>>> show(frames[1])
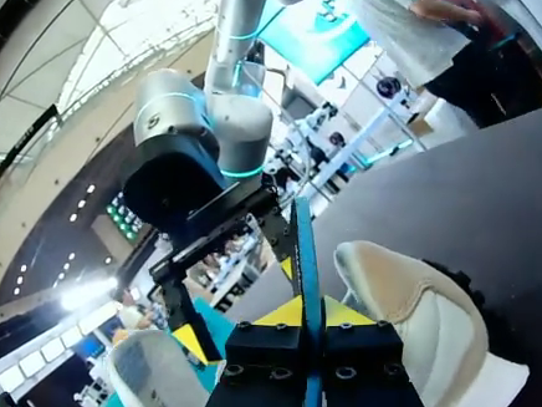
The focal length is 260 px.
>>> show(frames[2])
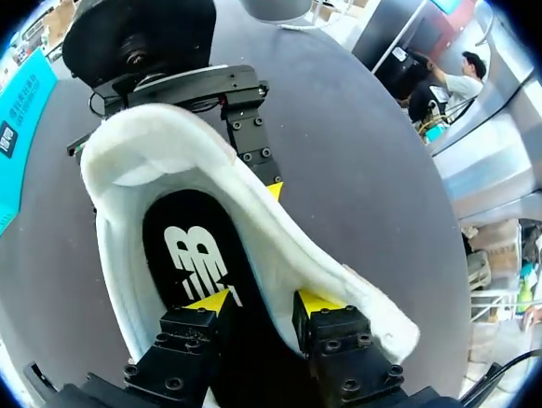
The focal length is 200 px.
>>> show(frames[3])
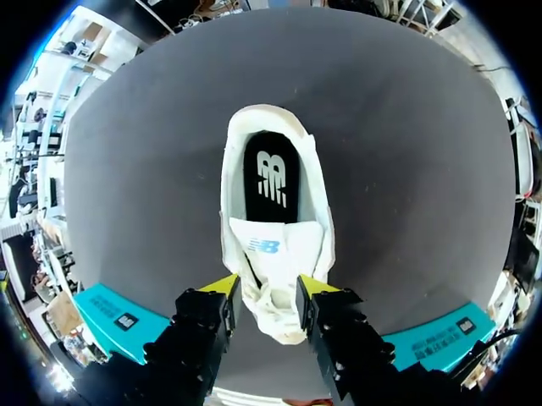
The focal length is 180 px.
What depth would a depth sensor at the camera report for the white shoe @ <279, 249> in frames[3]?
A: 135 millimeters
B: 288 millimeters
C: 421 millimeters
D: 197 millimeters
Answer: A
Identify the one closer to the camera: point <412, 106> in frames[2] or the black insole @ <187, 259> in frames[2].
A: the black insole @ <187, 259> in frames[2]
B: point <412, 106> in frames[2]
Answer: A
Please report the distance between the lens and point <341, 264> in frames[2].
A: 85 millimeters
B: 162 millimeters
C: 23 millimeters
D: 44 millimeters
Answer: B
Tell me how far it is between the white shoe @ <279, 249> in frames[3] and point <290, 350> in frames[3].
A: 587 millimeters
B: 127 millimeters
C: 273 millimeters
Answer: C
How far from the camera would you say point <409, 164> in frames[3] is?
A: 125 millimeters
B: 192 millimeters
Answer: B
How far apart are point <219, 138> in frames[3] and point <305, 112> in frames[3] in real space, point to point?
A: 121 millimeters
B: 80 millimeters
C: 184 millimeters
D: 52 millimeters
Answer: A
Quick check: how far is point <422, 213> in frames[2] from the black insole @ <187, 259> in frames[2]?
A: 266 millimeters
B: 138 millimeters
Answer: A
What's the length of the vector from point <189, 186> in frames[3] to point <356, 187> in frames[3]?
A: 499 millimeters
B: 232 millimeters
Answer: B
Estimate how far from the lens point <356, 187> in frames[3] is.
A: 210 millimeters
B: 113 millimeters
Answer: A
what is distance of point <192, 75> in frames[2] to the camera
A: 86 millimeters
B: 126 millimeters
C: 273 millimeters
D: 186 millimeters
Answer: A
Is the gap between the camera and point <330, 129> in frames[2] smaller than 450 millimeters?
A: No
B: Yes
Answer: B
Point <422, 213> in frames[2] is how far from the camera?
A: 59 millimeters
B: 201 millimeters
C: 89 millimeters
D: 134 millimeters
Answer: B
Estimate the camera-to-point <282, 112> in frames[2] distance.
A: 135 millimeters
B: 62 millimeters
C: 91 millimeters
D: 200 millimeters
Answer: D
